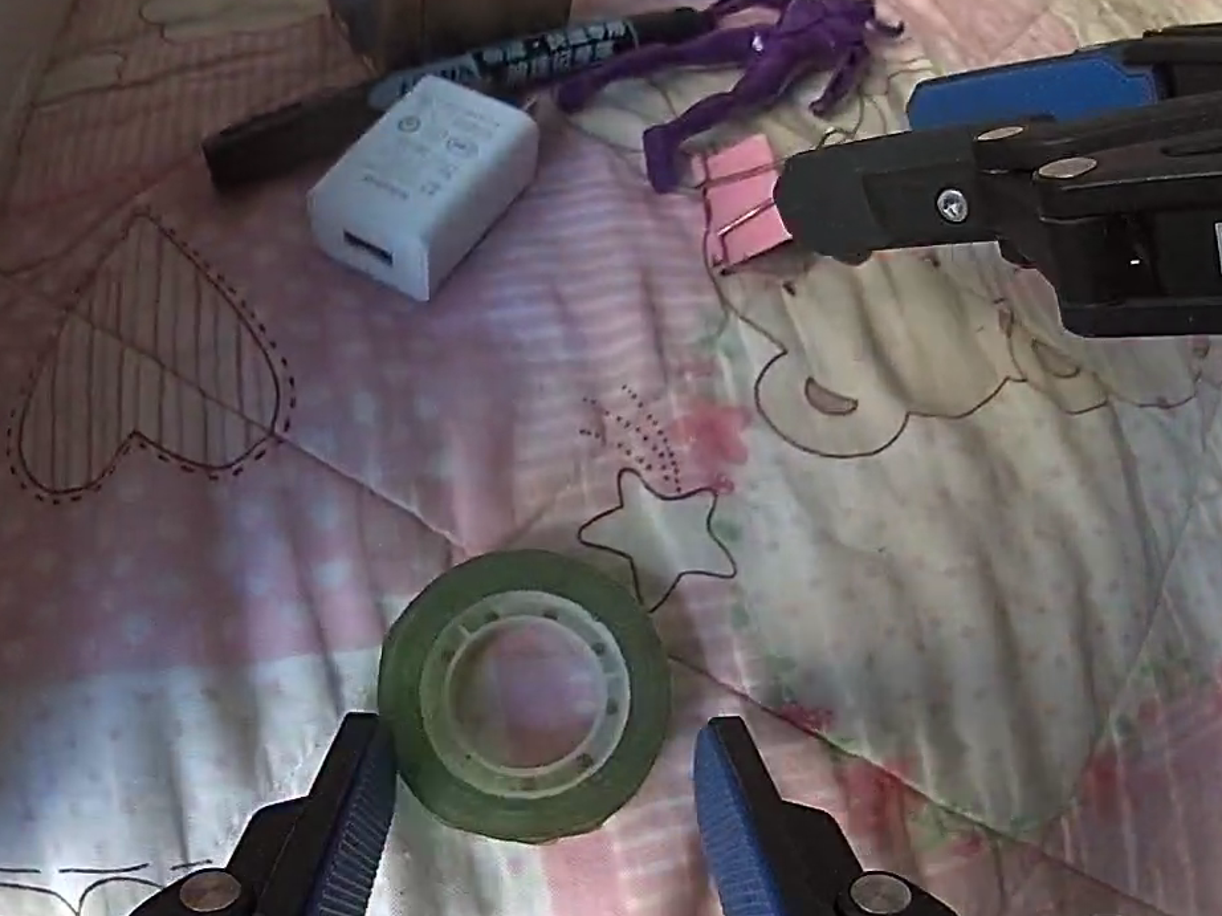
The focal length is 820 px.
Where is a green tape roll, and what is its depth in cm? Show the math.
Location: (522, 803)
Edge pixels: (378, 695), (669, 695)
Size in pixels = 669 - 378 = 291 px
Real size ≈ 4.9 cm
Distance from the camera = focal length × real size / size in pixels = 820 × 4.9 / 291 = 13.8 cm
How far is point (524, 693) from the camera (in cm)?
13.7
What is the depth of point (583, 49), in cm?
18.0
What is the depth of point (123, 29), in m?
0.19
